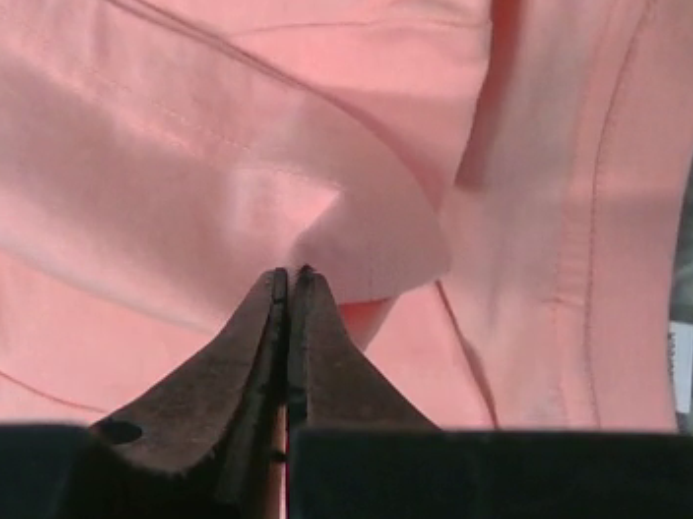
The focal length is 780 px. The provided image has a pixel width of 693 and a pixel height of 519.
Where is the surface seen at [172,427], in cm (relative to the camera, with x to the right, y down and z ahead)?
(-1.7, 1.7, 7.8)

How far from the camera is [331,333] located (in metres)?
0.111

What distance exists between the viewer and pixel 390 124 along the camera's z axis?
19.9 centimetres

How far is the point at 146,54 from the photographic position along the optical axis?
0.712 feet

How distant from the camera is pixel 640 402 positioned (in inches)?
7.98

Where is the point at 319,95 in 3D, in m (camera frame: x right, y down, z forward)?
(-0.007, -0.044, 0.203)

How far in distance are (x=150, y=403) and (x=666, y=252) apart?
0.144 meters

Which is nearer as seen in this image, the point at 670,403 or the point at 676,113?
the point at 676,113

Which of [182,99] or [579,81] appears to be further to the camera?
[182,99]

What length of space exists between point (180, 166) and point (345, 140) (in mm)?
50

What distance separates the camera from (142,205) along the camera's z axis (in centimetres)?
21.7

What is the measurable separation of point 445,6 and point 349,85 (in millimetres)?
33

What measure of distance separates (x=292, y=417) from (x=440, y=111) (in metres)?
0.125

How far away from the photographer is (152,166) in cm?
21.8

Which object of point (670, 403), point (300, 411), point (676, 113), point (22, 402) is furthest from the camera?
point (22, 402)

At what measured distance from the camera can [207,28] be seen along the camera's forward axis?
213mm

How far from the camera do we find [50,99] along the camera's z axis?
0.226 meters

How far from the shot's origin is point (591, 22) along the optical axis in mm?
176

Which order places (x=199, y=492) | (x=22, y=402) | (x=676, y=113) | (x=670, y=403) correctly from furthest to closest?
(x=22, y=402), (x=670, y=403), (x=676, y=113), (x=199, y=492)

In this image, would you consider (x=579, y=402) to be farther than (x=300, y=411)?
Yes

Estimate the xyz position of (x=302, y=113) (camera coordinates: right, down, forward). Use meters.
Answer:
(-0.012, -0.039, 0.201)

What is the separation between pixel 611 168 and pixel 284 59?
89mm

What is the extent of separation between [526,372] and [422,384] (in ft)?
0.098
